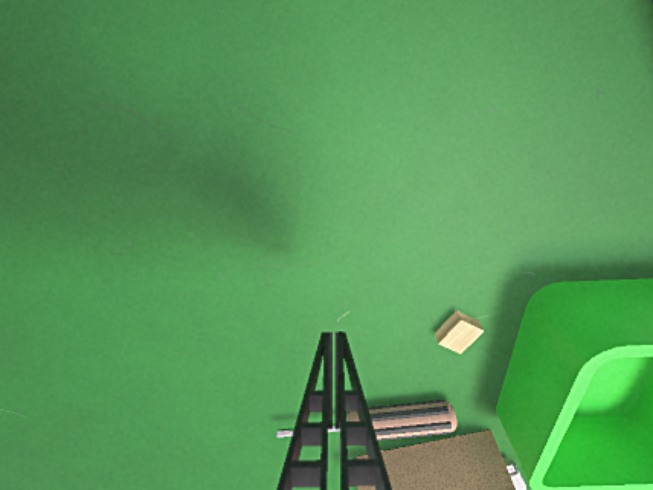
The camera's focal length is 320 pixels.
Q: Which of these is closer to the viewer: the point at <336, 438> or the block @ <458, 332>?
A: block @ <458, 332>
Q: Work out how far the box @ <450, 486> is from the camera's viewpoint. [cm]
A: 24.2
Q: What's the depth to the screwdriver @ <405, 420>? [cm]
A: 23.4
